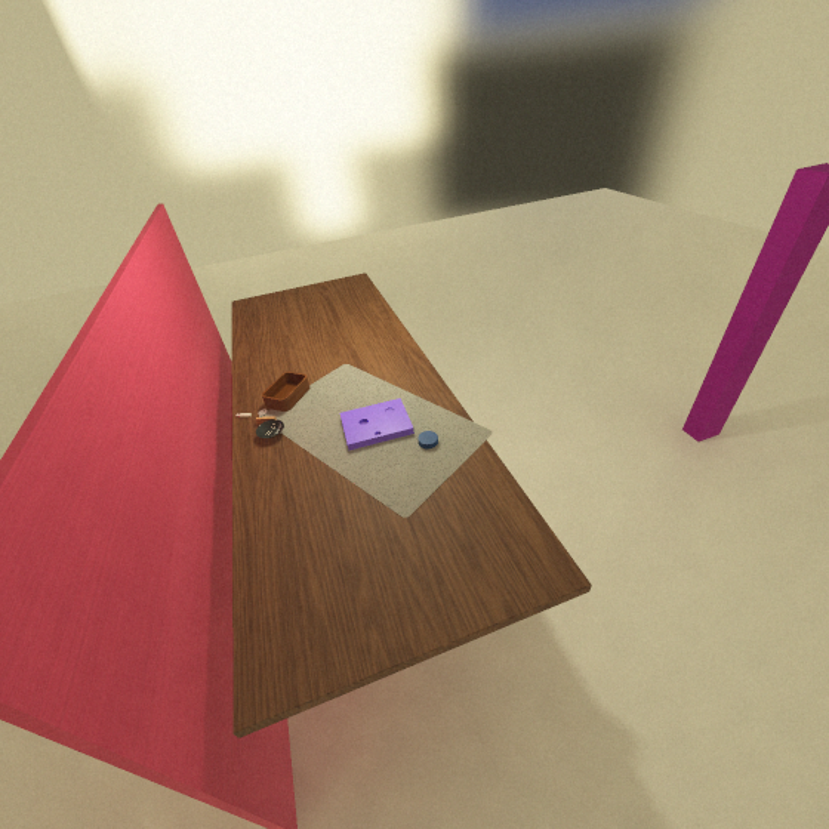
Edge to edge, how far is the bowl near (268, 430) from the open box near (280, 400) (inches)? 2.3
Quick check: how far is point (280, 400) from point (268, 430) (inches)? 3.9
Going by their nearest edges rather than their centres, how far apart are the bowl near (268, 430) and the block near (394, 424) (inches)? 6.3
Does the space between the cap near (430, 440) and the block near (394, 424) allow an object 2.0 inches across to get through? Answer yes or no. No.
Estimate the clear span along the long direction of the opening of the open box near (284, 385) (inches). 5.1
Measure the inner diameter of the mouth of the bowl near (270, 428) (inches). 3.1
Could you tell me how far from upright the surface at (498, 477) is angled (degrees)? 90
